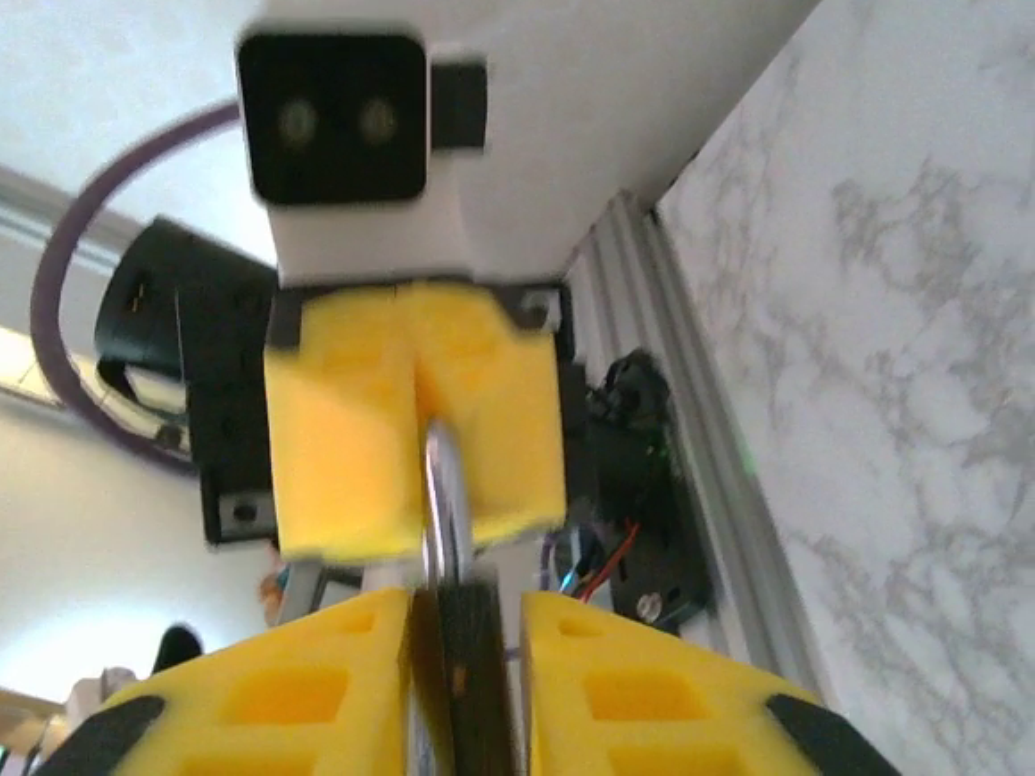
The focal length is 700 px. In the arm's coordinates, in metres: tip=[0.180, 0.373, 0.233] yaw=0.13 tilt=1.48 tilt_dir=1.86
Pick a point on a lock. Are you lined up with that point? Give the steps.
Lock: at (466, 659)
Going straight down, the gripper lands: right of the image
Offset right in the image ≈ 0.006 m, after correcting for the viewing angle (in raw pixels, the point is left of the landing spot)
Offset up in the image ≈ -0.009 m
Image right, in the arm's axes = (cos(yaw), sin(yaw)) = (cos(0.13), sin(0.13)) = (0.992, 0.130)
Image up, in the arm's axes = (-sin(yaw), cos(yaw)) = (-0.130, 0.992)
Move = offset right × image right + offset up × image up = 0.006 × (0.992, 0.130) + (-0.009) × (-0.130, 0.992) = (0.007, -0.008) m
Goal = tip + move = (0.180, 0.373) + (0.007, -0.008) = (0.187, 0.365) m
Length of the move = √(0.007² + (-0.008)²) = 0.011 m
Lined up (within 0.02 m)? 0.011 < 0.02, so yes
